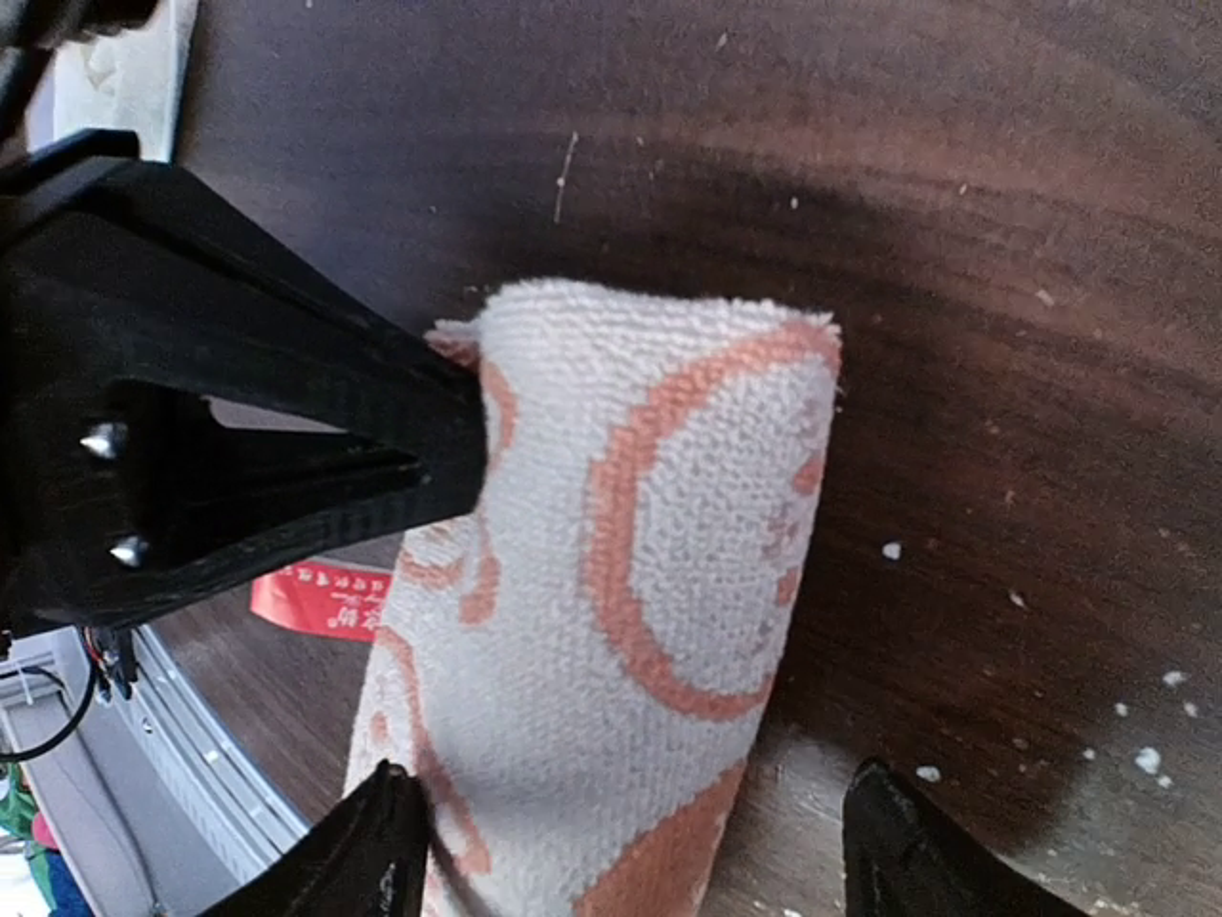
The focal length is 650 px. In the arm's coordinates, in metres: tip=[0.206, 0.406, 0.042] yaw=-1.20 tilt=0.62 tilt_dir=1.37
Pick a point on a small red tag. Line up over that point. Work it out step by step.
Small red tag: pixel (312, 597)
Going straight down, the gripper lands at: (631, 801)
Offset right in the image ≈ -0.076 m
Offset up in the image ≈ 0.022 m
Image right, in the arm's axes = (cos(yaw), sin(yaw)) = (cos(-1.20), sin(-1.20)) = (0.362, -0.932)
Image up, in the arm's axes = (-sin(yaw), cos(yaw)) = (0.932, 0.362)
Move = offset right × image right + offset up × image up = -0.076 × (0.362, -0.932) + 0.022 × (0.932, 0.362) = (-0.007, 0.079) m
New position = tip + move = (0.206, 0.406) + (-0.007, 0.079) = (0.199, 0.485) m
Length of the move = √((-0.007)² + 0.079²) = 0.079 m
Lined up before the move (within 0.02 m)? 0.079 ≥ 0.02, so no
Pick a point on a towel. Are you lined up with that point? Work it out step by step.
Towel: pixel (579, 644)
Going straight down, the gripper lands at: (631, 801)
Offset right in the image ≈ -0.001 m
Offset up in the image ≈ 0.031 m
Image right, in the arm's axes = (cos(yaw), sin(yaw)) = (cos(-1.20), sin(-1.20)) = (0.362, -0.932)
Image up, in the arm's axes = (-sin(yaw), cos(yaw)) = (0.932, 0.362)
Move = offset right × image right + offset up × image up = -0.001 × (0.362, -0.932) + 0.031 × (0.932, 0.362) = (0.029, 0.012) m
New position = tip + move = (0.206, 0.406) + (0.029, 0.012) = (0.235, 0.418) m
Length of the move = √(0.029² + 0.012²) = 0.031 m
Lined up (within 0.02 m)? 0.031 ≥ 0.02, so no
